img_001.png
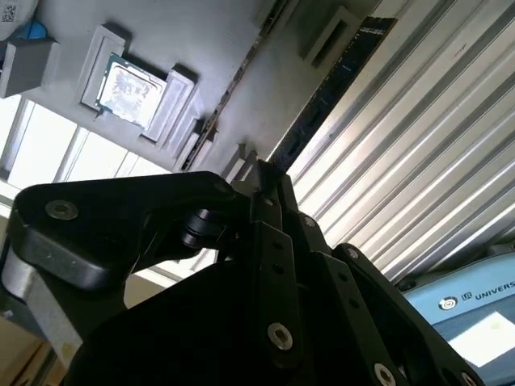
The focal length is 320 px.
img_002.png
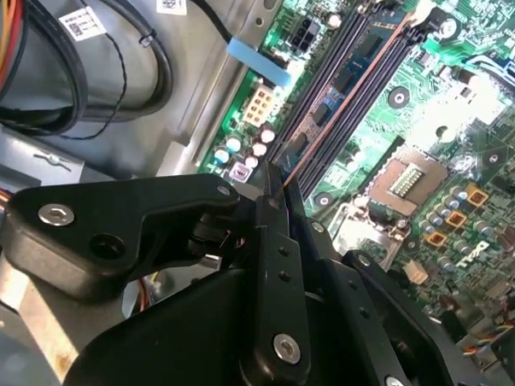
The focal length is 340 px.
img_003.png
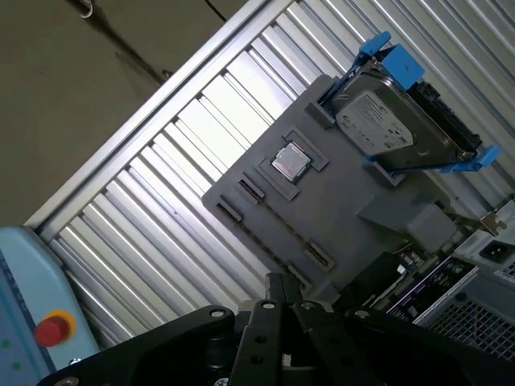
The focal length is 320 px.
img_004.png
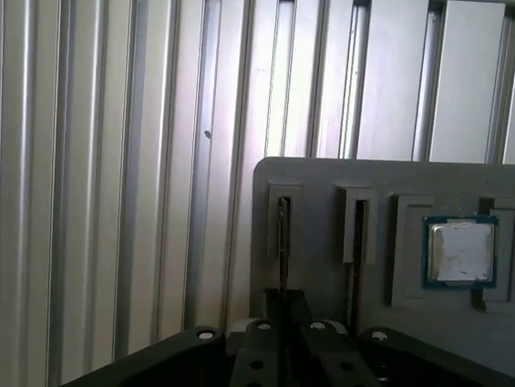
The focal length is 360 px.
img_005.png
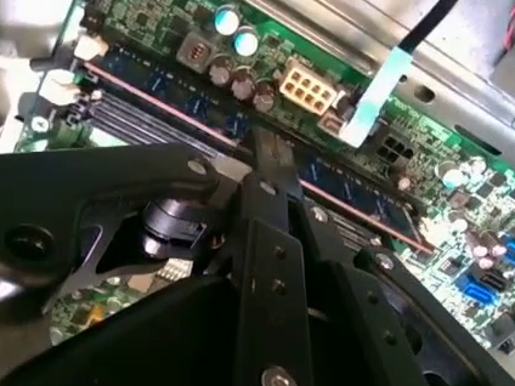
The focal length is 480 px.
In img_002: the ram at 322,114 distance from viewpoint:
15.0 cm
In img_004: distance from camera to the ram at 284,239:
18.4 cm
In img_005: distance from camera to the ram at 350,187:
17.7 cm
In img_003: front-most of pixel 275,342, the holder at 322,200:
pixel 275,342
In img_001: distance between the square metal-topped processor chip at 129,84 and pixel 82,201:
15.3 cm
